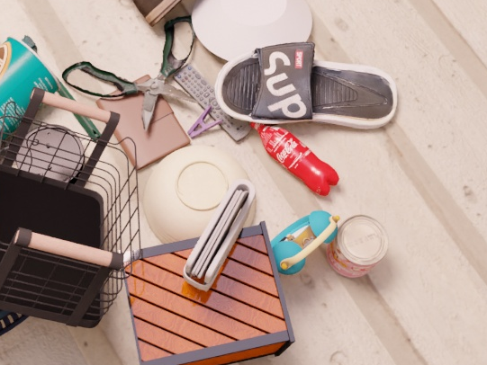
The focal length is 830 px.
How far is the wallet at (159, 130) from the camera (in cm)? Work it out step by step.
Edges: (100, 98), (140, 169)
Actual size across the view ≈ 11.3 cm
Size in pixels = sqrt((140 - 100)^2 + (169 - 98)^2) = 81 px
Distance = focal length * actual size / size in pixels = 830 * 11.3 / 81 = 115.8 cm
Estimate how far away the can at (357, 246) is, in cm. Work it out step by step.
Edges: (357, 214), (357, 277)
Actual size across the view ≈ 8.1 cm
Size in pixels = 277 - 214 = 63 px
Distance = focal length * actual size / size in pixels = 830 * 8.1 / 63 = 106.7 cm
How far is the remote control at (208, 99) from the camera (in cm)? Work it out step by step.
Edges: (177, 72), (241, 141)
Actual size across the view ≈ 13.1 cm
Size in pixels = sqrt((241 - 177)^2 + (141 - 72)^2) = 94 px
Distance = focal length * actual size / size in pixels = 830 * 13.1 / 94 = 115.7 cm
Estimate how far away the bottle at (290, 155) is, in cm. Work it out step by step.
Edges: (253, 124), (330, 190)
Actual size across the view ≈ 13.7 cm
Size in pixels = sqrt((330 - 253)^2 + (190 - 124)^2) = 101 px
Distance = focal length * actual size / size in pixels = 830 * 13.7 / 101 = 112.6 cm
